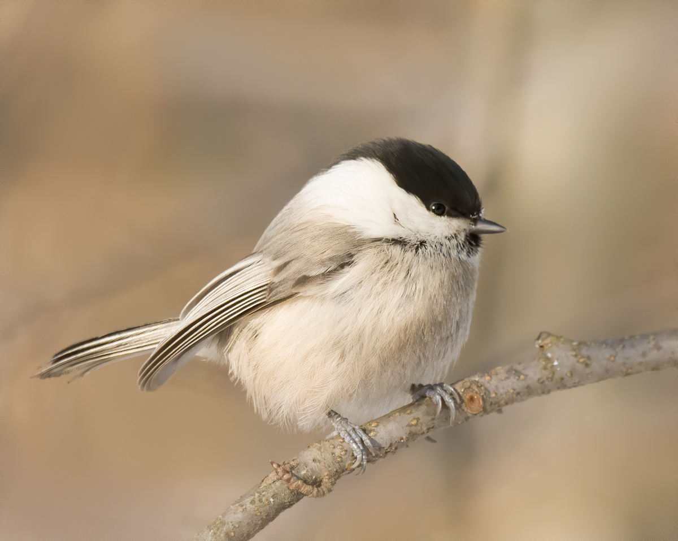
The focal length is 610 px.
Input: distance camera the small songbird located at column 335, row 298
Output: I'd say 13.4 centimetres.
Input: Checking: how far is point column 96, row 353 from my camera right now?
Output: The camera is 14.7 centimetres from point column 96, row 353.
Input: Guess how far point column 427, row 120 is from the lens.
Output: Approximately 17.1 centimetres.
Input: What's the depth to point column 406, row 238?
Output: 13.9 centimetres from the camera.
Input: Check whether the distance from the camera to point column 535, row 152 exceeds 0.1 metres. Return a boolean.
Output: true
